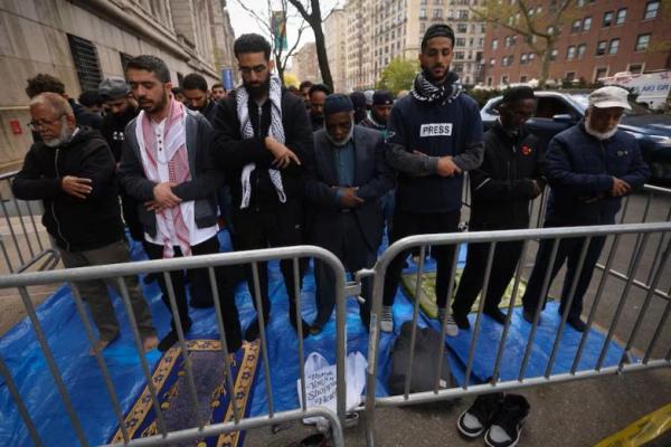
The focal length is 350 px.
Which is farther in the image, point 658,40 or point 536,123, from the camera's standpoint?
point 658,40

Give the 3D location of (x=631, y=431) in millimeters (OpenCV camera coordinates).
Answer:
(1504, 1061, 1774)

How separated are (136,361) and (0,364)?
1268 mm

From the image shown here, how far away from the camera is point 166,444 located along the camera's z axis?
71.6 inches

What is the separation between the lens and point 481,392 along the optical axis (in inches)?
80.5

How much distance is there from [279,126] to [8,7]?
26.6ft

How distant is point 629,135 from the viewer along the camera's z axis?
2.69m

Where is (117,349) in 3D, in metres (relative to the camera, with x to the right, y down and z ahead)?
(-1.81, 1.05, 2.91)

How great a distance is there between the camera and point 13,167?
261 inches

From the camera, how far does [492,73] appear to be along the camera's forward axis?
53.6 metres

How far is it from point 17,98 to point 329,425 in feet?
28.9

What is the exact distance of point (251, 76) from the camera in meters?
2.39

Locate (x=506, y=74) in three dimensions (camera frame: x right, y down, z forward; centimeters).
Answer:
(2473, -2165, 5059)

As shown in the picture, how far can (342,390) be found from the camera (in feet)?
6.31

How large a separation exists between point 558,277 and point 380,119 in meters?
2.79

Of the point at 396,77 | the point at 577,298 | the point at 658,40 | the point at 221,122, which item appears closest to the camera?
the point at 221,122

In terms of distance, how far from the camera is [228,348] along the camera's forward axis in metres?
2.77

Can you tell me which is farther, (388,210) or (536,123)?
(536,123)

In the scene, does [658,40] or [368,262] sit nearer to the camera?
[368,262]

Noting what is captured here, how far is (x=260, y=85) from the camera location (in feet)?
8.02

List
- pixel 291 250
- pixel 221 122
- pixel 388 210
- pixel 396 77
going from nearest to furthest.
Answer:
pixel 291 250
pixel 221 122
pixel 388 210
pixel 396 77

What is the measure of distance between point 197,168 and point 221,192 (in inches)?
91.1

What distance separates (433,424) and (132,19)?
52.2 ft
